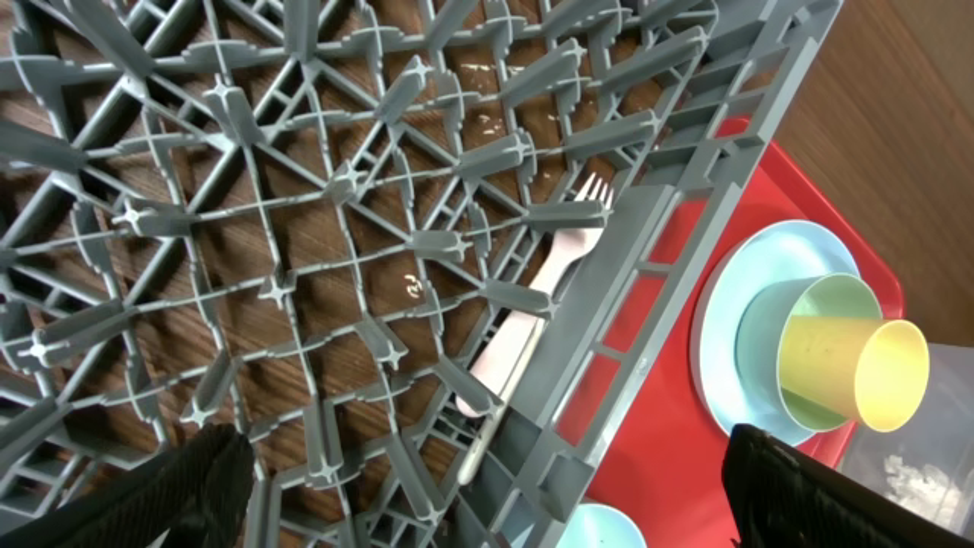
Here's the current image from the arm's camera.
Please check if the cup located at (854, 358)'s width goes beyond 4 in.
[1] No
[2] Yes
[1] No
